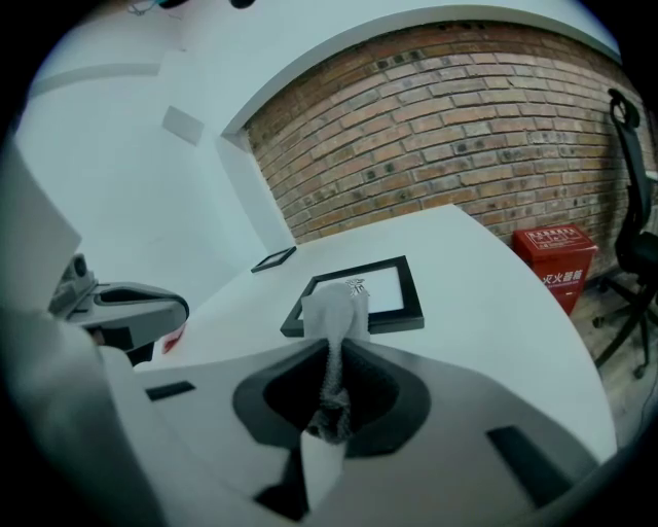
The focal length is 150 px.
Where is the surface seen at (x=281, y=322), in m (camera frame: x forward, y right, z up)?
(0.199, -0.074, -0.082)

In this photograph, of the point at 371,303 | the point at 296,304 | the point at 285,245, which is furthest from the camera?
the point at 285,245

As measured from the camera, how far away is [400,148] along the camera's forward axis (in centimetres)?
48.0

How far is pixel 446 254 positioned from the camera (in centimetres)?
18.3

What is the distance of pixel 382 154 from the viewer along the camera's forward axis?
51.4 cm

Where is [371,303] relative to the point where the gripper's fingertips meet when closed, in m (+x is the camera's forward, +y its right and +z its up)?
(0.052, 0.045, 0.011)

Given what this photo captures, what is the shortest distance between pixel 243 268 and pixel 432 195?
851mm

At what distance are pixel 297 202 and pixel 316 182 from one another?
0.144 m

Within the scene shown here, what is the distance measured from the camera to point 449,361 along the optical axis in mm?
80

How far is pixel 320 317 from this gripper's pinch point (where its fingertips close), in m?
0.018

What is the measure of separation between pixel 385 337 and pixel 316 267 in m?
0.230

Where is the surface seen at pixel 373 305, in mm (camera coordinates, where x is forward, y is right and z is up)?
(154, 39, -43)

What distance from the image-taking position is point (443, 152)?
1.407 ft

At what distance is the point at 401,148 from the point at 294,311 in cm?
64.4

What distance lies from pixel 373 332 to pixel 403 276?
0.074m

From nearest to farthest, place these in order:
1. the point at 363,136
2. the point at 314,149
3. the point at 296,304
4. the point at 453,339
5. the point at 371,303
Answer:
the point at 453,339 < the point at 371,303 < the point at 296,304 < the point at 363,136 < the point at 314,149

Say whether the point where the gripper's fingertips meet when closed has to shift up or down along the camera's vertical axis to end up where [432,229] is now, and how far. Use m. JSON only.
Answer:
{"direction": "up", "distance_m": 0.118}

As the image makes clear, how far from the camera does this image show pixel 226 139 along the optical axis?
0.552 metres

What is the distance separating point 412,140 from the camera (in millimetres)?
449

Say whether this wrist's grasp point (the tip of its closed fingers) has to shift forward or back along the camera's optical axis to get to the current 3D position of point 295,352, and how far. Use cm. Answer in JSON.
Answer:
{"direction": "back", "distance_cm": 2.3}

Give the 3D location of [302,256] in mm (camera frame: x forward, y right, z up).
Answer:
(441, -94, 18)

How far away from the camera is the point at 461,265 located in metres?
0.154

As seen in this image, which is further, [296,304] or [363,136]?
[363,136]

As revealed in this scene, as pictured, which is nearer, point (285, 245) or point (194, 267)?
point (194, 267)

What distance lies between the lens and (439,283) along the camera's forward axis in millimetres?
147

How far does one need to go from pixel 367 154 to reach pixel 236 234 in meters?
0.651

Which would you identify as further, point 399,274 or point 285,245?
point 285,245
